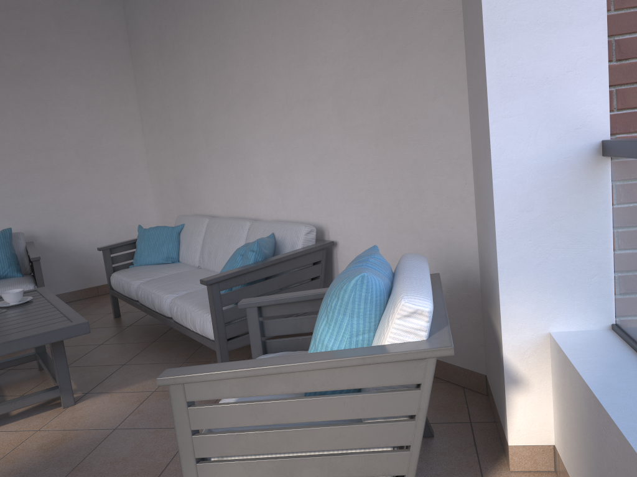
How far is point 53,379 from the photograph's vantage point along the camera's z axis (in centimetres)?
297

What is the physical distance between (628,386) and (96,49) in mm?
5366

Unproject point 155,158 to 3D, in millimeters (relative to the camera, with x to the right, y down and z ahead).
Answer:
(-1615, -797, 5456)

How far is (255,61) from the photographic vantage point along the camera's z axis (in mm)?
3593

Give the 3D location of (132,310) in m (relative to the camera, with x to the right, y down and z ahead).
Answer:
(-1.60, 0.62, 4.74)

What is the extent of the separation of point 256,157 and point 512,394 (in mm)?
2475

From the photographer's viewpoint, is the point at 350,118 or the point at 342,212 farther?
the point at 342,212

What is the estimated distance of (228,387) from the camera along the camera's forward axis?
4.90 feet

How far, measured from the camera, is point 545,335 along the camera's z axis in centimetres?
181

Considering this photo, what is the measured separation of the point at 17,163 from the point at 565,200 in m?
4.82

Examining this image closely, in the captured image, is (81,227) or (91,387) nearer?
(91,387)

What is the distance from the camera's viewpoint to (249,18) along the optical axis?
3.56 meters

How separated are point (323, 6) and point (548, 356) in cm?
210

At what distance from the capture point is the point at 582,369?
1503 millimetres

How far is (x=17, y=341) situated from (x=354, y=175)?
1.82 m

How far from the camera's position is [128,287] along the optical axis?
4037 millimetres

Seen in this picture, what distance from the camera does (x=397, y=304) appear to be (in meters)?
1.46

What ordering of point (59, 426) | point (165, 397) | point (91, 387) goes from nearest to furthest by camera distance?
1. point (59, 426)
2. point (165, 397)
3. point (91, 387)

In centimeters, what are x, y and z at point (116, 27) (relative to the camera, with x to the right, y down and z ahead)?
(-198, -207, 541)

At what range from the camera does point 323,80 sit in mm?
3043

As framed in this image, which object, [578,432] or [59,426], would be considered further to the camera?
[59,426]

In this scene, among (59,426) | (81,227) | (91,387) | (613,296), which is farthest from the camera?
(81,227)

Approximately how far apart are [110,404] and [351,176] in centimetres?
174
